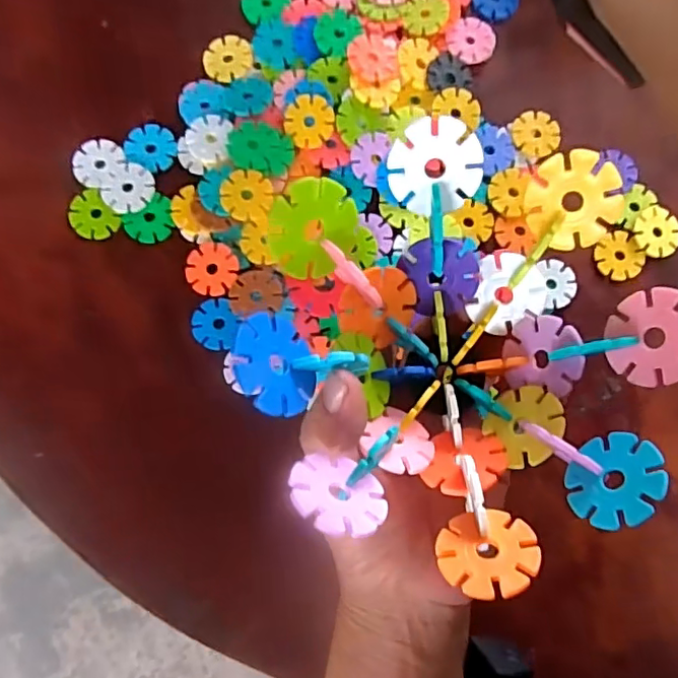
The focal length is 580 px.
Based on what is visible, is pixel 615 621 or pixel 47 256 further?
pixel 47 256

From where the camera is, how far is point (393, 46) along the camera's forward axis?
39.8 centimetres

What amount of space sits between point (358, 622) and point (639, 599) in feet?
0.650

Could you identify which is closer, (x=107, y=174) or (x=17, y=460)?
(x=17, y=460)

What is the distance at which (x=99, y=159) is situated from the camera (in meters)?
0.395

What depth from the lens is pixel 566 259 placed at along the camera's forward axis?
1.193ft

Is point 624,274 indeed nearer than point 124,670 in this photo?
Yes

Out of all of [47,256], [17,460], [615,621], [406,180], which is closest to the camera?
[406,180]

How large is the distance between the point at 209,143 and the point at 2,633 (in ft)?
2.581

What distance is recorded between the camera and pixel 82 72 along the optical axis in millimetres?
414

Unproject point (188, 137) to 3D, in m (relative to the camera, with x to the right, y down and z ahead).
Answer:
(-0.090, -0.120, 0.393)

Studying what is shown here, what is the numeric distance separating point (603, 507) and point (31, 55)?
434mm

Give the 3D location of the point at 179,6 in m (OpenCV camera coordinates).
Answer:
(-0.100, -0.211, 0.427)

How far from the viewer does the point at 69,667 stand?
78.7 cm

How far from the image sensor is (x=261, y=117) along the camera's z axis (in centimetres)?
39.2

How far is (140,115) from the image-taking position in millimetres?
406

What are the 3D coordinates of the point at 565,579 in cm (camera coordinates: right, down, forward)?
(13.3, 14.1, 31.1)

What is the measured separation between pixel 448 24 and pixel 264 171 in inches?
6.22

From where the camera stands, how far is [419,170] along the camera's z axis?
0.203m

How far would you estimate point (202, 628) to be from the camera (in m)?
0.311

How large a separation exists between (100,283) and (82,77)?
0.138 meters

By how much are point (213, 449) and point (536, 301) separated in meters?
0.208

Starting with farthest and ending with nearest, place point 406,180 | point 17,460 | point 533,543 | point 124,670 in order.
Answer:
point 124,670, point 17,460, point 406,180, point 533,543
